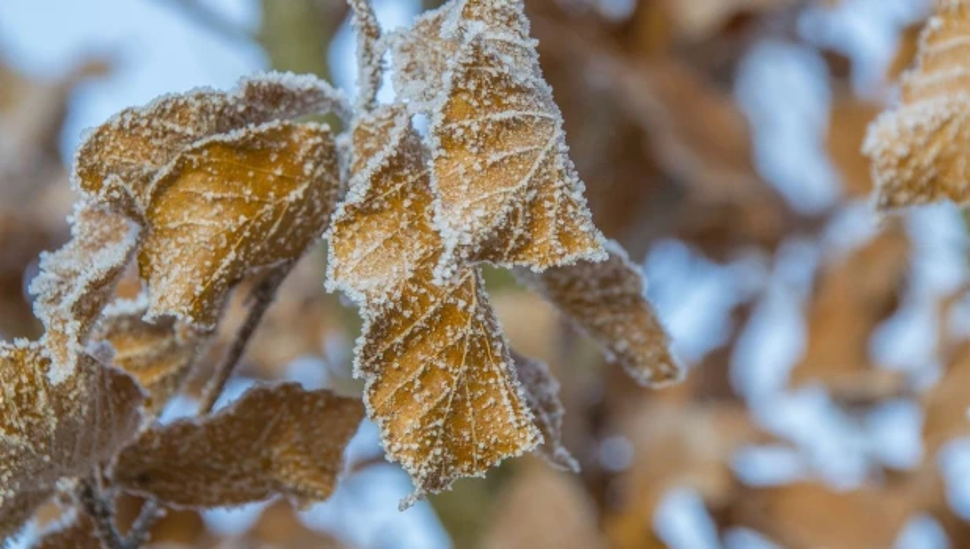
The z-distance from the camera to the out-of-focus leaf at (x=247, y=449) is 30.6 centimetres.
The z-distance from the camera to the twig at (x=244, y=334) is 30.0 centimetres.
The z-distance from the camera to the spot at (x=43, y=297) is 27.2 centimetres.
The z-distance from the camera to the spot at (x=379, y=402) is 25.9 centimetres.
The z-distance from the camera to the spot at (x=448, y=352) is 26.0 centimetres.
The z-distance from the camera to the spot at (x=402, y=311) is 25.9 centimetres.
